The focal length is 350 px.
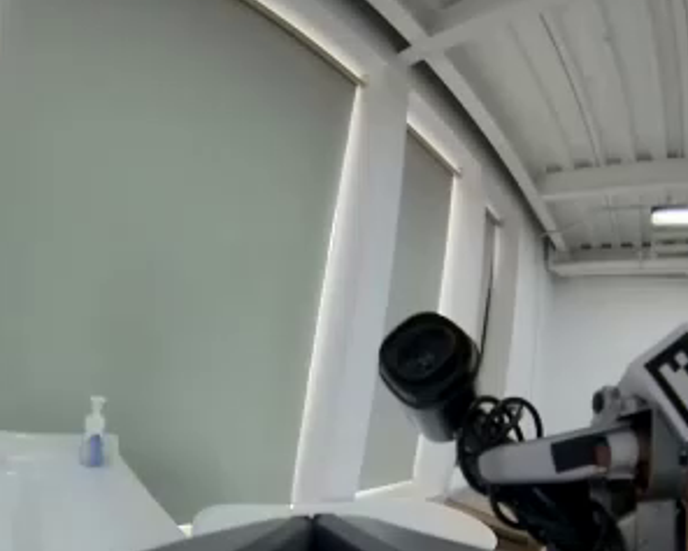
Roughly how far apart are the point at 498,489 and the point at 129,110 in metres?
1.282

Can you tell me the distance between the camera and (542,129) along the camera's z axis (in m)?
2.319

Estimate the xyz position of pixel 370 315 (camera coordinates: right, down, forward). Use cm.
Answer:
(11.2, 16.0, 144.2)

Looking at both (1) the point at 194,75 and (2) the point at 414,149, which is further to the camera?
(2) the point at 414,149

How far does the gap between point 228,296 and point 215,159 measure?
485 mm

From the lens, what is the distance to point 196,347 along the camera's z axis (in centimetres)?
106.3

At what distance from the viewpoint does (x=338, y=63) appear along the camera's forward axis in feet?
5.468

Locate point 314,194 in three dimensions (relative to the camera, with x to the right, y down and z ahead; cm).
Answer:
(-11.9, -34.8, 150.7)

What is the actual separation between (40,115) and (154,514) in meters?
1.086

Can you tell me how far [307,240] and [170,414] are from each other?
0.857 metres

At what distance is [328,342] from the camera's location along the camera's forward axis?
1.421 m

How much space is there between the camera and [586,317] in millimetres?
3399

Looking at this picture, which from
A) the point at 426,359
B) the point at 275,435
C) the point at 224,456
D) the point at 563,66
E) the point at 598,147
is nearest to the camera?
the point at 426,359

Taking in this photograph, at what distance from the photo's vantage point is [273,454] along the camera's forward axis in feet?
4.054

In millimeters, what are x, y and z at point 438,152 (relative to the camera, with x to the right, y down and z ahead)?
(597, -789, 2239)

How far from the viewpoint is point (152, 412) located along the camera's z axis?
925 millimetres

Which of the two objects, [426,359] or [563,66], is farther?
[563,66]

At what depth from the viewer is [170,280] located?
1027 millimetres

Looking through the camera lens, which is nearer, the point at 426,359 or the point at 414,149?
the point at 426,359

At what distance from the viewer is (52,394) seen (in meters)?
0.722

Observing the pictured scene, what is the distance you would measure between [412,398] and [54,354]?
984 millimetres

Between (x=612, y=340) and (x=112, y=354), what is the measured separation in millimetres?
4144

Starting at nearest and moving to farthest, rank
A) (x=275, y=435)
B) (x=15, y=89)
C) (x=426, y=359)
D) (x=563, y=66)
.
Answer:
(x=426, y=359)
(x=15, y=89)
(x=275, y=435)
(x=563, y=66)
